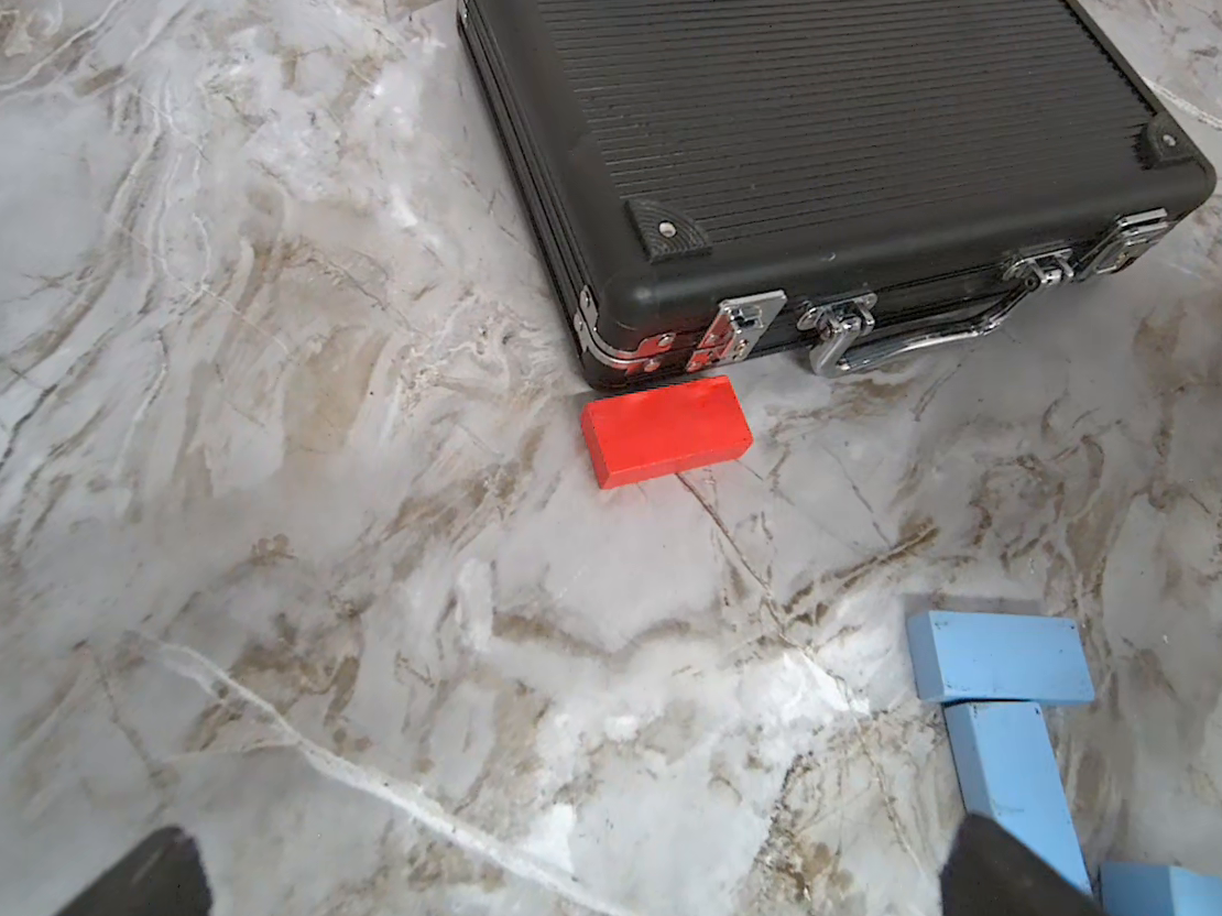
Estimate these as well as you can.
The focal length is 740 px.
How long is the blue cube located at (985, 656) from one end to the other? (in centimetres) Number only.
=> 6.4
